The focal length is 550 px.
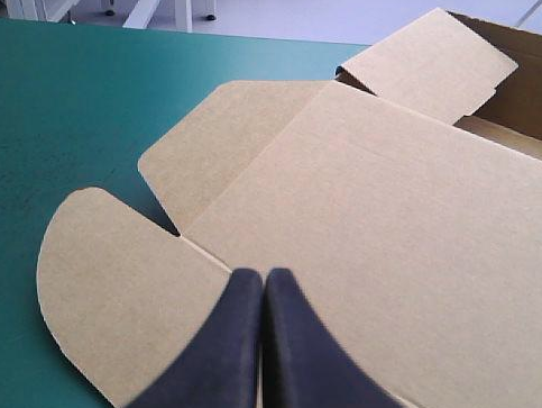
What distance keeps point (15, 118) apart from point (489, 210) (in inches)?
17.80

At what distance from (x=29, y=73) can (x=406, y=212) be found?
0.479m

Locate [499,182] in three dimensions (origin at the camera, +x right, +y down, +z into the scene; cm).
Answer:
(15.2, -1.5, 37.6)

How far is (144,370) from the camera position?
325 millimetres

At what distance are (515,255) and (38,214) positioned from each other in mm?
348

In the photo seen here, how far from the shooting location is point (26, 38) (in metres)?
0.708

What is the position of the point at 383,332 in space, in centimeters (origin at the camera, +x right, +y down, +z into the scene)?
(6.3, 7.2, 32.3)

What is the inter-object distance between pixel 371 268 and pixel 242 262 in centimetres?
8.2

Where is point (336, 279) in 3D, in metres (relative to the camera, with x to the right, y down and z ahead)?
(0.040, 0.046, 0.347)

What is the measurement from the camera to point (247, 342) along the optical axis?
91 millimetres

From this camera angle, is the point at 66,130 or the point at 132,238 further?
the point at 66,130

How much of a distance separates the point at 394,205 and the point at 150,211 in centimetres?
19.8

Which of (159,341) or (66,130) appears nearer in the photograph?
(159,341)

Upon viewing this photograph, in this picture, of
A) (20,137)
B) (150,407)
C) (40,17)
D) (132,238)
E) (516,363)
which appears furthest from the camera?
(40,17)

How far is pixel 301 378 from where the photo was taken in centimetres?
8.0

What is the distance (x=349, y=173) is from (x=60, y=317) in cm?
21.7

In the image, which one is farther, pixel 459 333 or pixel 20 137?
pixel 20 137

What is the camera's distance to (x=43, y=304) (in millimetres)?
365

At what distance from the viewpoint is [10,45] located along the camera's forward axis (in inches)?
27.15

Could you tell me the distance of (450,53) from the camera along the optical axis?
0.527 metres

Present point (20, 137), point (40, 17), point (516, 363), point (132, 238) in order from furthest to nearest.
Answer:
point (40, 17), point (20, 137), point (132, 238), point (516, 363)

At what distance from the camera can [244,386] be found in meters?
0.078

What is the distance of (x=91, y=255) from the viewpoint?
0.385 m
